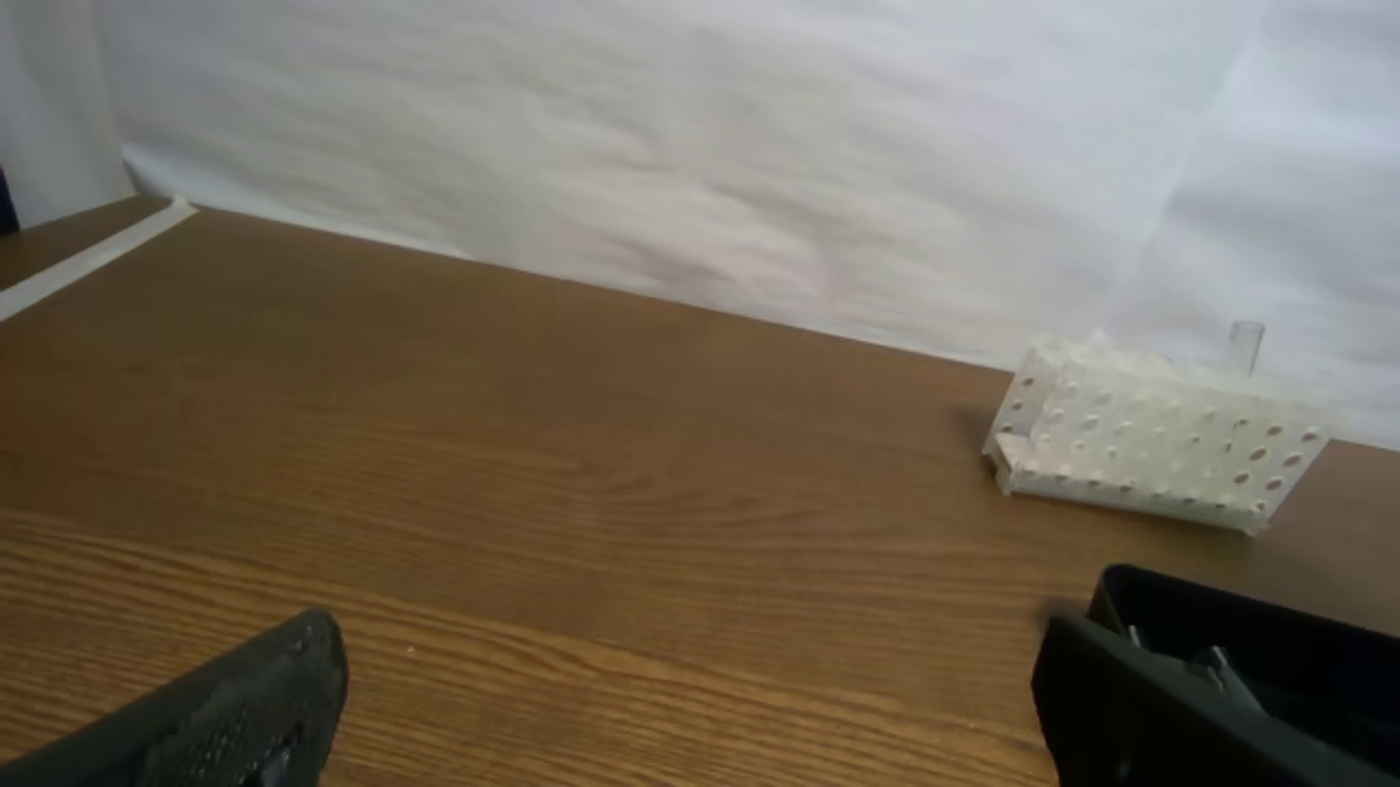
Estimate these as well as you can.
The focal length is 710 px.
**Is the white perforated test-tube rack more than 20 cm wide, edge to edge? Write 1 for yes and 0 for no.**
0

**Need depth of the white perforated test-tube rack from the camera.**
44.1 cm

